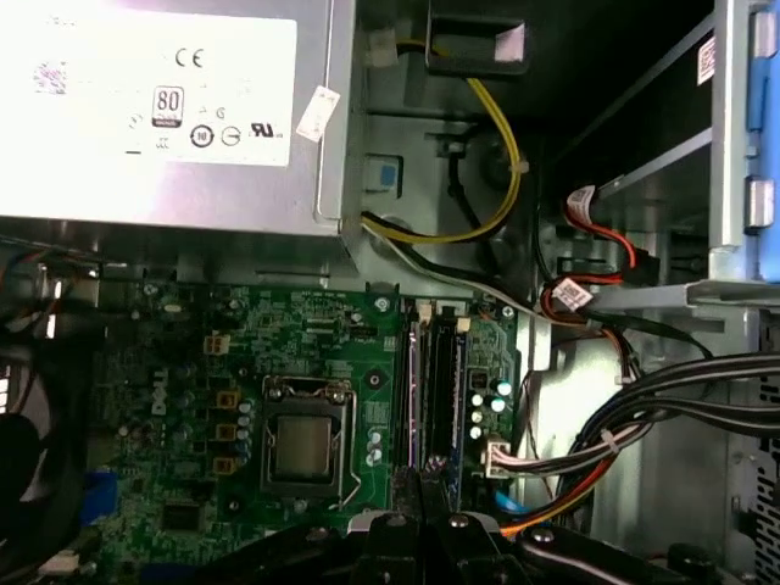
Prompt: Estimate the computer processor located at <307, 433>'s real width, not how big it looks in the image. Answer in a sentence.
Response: For the computer processor located at <307, 433>, the width is 50 mm.

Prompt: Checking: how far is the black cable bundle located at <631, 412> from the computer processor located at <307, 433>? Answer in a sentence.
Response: The computer processor located at <307, 433> lies at a distance from the black cable bundle located at <631, 412> of about 166 mm.

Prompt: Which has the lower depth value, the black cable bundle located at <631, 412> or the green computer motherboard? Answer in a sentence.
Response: For the black cable bundle located at <631, 412> versus the green computer motherboard, closer to the camera is the black cable bundle.

